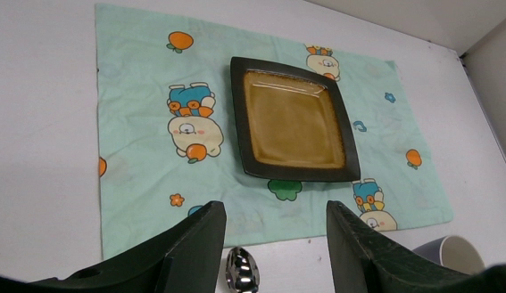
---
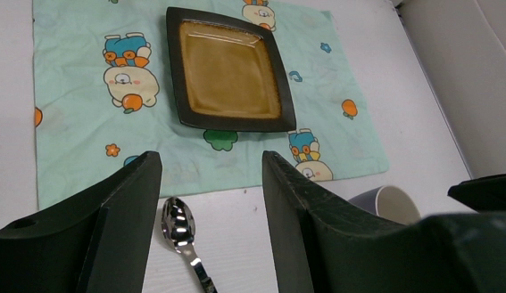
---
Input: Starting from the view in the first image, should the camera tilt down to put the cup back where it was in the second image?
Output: Yes.
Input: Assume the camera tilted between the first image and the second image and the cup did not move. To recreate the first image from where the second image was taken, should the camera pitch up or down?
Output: Up.
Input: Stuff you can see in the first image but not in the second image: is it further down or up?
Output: Up.
